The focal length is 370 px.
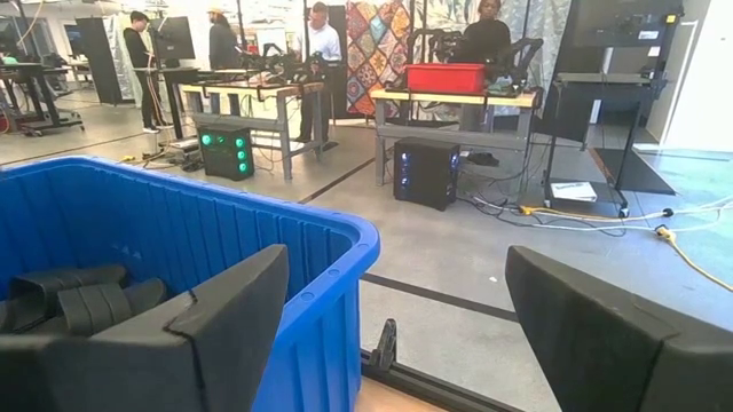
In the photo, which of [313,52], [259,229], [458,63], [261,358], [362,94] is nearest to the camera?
[261,358]

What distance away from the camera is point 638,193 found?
10.193 feet

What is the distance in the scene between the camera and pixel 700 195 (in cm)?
306.7

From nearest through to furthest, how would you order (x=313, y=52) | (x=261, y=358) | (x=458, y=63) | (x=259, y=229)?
1. (x=261, y=358)
2. (x=259, y=229)
3. (x=458, y=63)
4. (x=313, y=52)

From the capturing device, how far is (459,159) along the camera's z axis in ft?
9.612

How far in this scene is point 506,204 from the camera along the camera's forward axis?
2.909 m

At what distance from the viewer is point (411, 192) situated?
3001 millimetres

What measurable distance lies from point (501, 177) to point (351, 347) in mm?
2988

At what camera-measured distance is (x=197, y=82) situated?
11.500 feet

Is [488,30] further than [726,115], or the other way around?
[726,115]

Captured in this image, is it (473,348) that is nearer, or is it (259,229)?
(259,229)

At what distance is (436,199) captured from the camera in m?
2.880

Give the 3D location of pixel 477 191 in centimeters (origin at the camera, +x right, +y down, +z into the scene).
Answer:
(94.1, -11.1, 310.5)

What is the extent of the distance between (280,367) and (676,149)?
18.221 feet

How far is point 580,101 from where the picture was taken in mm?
2657

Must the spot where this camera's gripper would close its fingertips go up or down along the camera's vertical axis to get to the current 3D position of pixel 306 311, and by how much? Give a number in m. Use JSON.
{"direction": "down", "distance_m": 0.049}

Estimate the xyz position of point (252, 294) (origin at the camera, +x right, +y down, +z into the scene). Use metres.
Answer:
(-0.024, 0.019, 0.080)

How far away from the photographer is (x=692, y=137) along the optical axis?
13.745ft

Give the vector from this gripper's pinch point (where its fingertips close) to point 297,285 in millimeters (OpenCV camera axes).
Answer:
(-84, 68, 287)

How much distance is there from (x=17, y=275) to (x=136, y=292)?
17.8cm

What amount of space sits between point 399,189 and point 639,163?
2708 millimetres

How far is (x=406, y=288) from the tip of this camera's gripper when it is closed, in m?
1.933

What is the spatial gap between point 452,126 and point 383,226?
1.069 metres

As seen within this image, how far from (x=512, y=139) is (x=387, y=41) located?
3.160 m

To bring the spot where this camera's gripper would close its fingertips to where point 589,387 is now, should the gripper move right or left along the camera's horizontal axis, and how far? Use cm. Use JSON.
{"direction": "right", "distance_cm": 3.4}

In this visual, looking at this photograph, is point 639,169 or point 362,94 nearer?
point 639,169

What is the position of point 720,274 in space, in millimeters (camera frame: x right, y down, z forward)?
(2006, 391, 2058)
